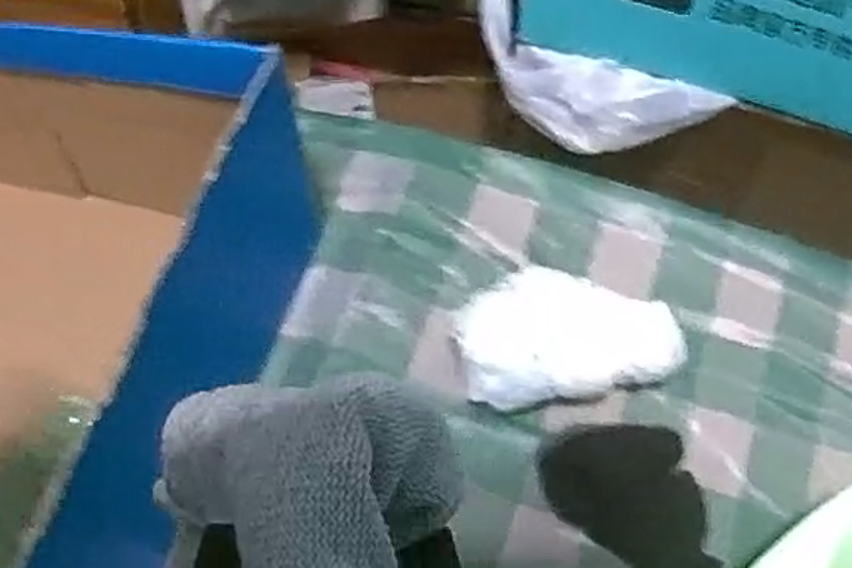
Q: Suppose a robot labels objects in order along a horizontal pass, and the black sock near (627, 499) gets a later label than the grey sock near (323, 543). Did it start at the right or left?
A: Left
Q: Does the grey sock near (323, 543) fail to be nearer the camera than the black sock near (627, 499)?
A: No
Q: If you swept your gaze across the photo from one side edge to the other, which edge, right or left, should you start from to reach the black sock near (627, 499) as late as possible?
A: Left
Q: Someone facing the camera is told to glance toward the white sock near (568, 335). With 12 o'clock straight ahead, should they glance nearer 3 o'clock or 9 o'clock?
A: 9 o'clock
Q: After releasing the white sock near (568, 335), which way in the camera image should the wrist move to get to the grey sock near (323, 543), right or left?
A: Left
